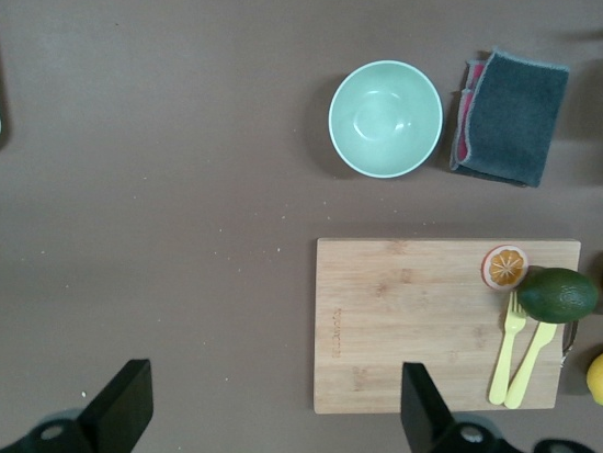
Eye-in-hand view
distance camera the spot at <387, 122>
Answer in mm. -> 477
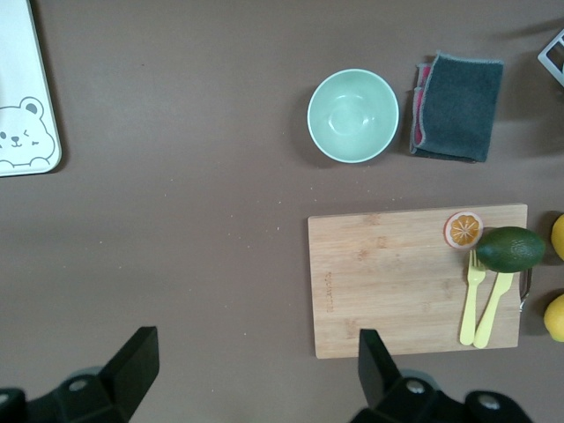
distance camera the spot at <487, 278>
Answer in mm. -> 524
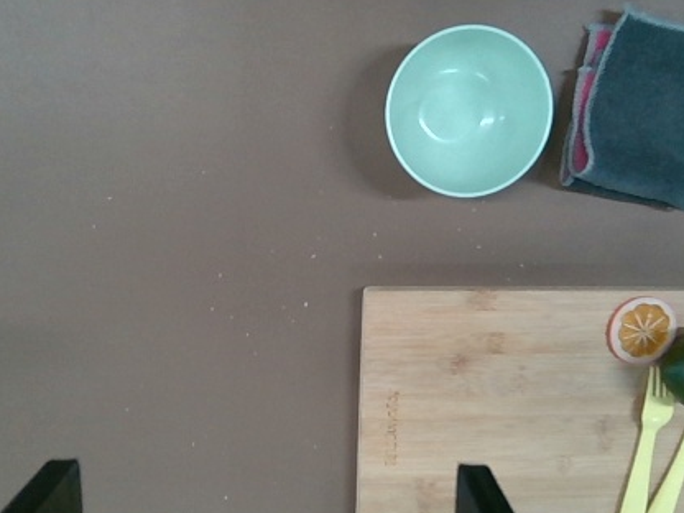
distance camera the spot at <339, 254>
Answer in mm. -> 521
